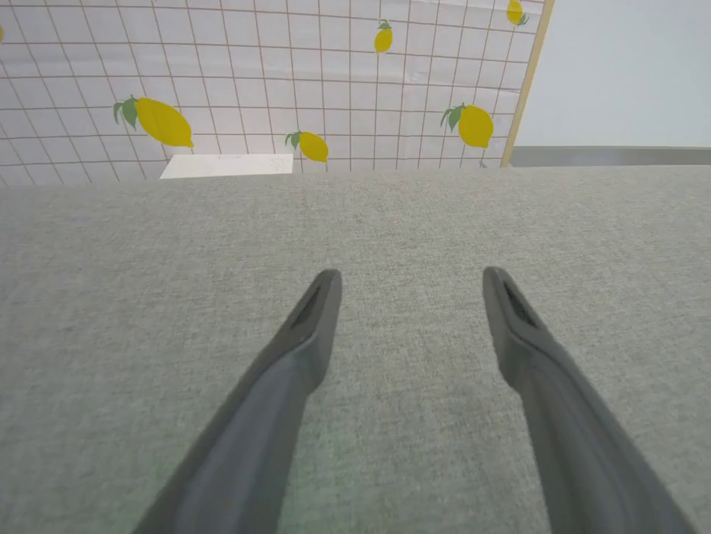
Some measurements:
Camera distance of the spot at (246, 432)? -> 6.5 cm
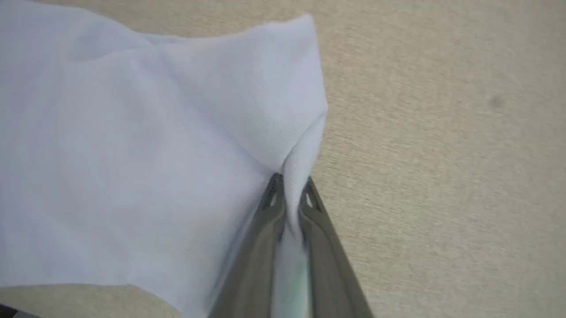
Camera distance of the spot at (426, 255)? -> 15.8 cm
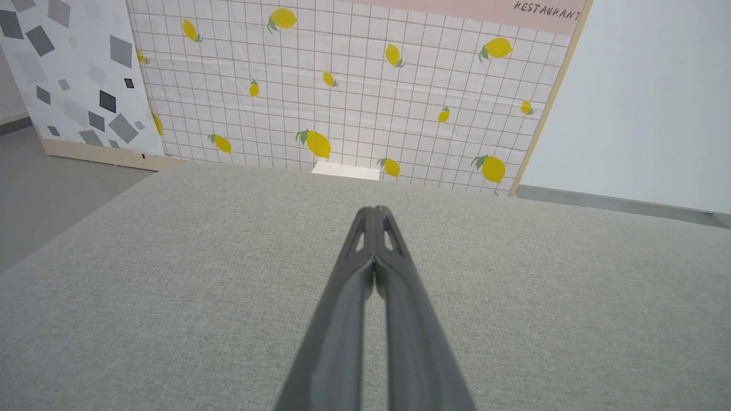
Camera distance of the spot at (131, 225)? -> 29.9 cm
